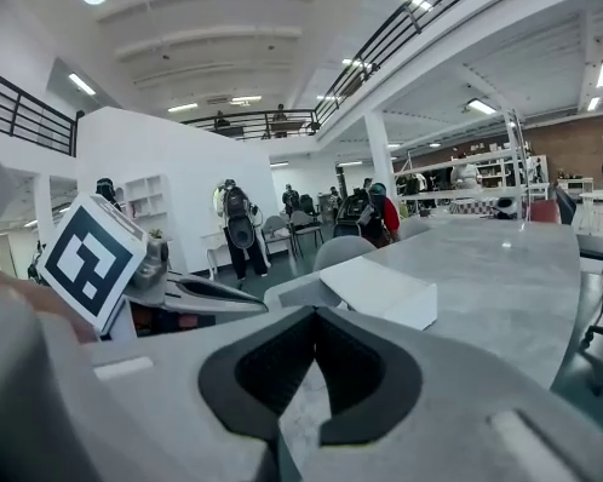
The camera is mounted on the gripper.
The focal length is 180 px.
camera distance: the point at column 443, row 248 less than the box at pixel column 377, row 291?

no

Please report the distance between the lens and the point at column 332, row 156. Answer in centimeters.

It's roughly 484.3 cm from the lens.

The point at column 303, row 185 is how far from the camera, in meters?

Roughly 4.750 m.

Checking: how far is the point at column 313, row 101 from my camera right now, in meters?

Somewhere near 4.378 m.

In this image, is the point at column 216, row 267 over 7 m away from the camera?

no

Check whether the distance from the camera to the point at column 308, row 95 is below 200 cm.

no

